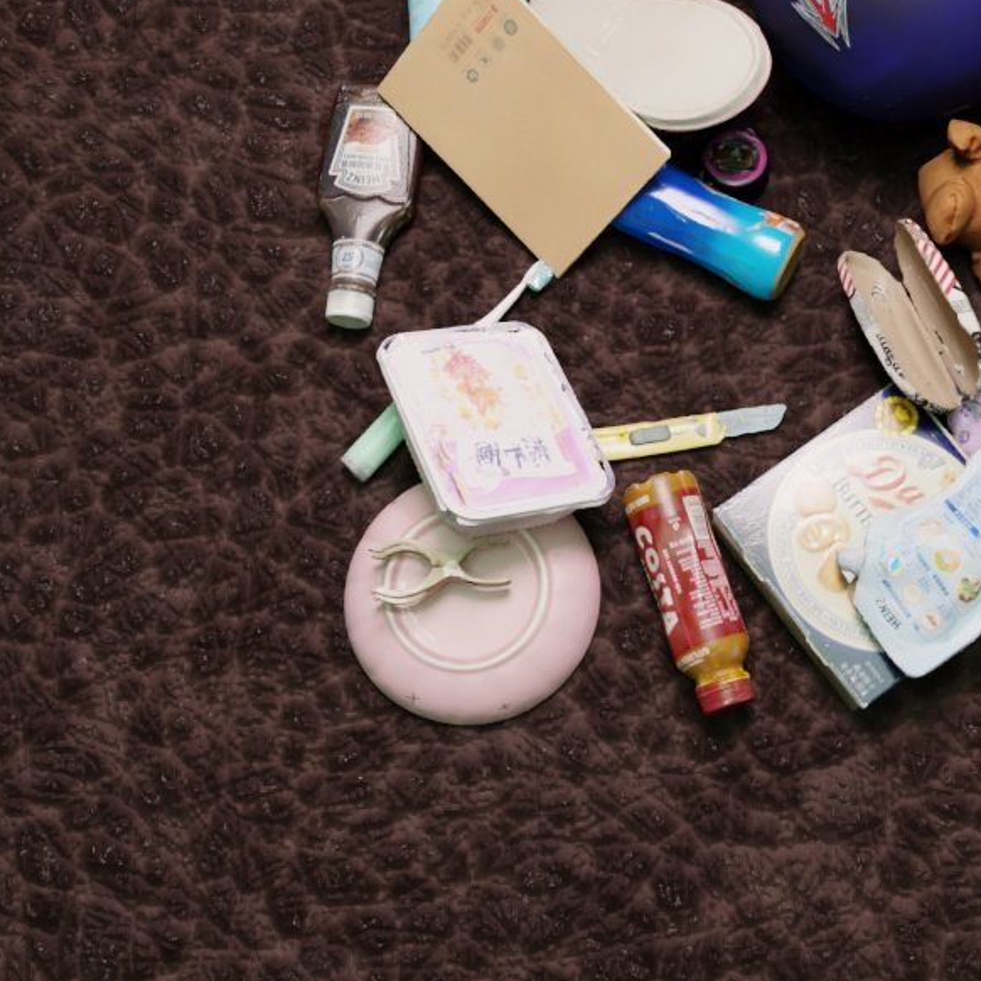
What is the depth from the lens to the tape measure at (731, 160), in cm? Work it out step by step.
Edges: (741, 127), (741, 199)
Real span parallel to the image plane ≈ 5.7 cm
Apparent span = 199 − 127 = 72 px
Focal length ≈ 1550 px
Depth = focal length × real span / apparent span = 1550 × 5.7 / 72 = 122.7 cm
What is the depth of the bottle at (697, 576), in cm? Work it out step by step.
Edges: (654, 474), (729, 706)
Real span parallel to the image plane ≈ 17.8 cm
Apparent span = √((729 − 654)² + (706 − 474)²) = 244 px
Depth = focal length × real span / apparent span = 1550 × 17.8 / 244 = 113.1 cm
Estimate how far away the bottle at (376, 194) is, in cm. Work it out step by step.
Edges: (376, 90), (329, 323)
Real span parallel to the image plane ≈ 18.9 cm
Apparent span = √((376 − 329)² + (323 − 90)²) = 238 px
Depth = focal length × real span / apparent span = 1550 × 18.9 / 238 = 123.1 cm
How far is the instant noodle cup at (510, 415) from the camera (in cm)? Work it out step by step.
Edges: (462, 325), (533, 524)
Real span parallel to the image plane ≈ 15.5 cm
Apparent span = √((533 − 462)² + (524 − 325)²) = 211 px
Depth = focal length × real span / apparent span = 1550 × 15.5 / 211 = 113.9 cm
